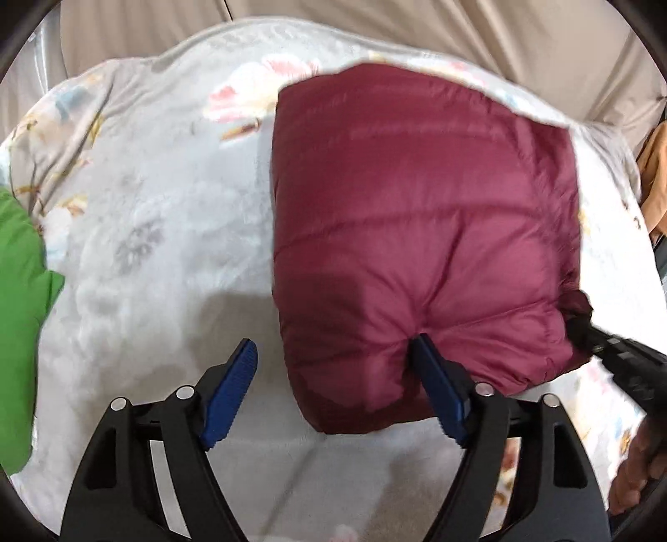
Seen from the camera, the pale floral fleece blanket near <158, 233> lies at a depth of 8.3 inches.
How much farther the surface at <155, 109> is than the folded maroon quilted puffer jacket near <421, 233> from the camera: 6.6 inches.
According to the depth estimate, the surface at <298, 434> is 5.8 inches from the camera.
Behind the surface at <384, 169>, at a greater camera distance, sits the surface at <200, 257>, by 2.9 inches.
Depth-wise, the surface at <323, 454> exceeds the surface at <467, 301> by 1.0 inches.
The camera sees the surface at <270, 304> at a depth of 7.4 inches.
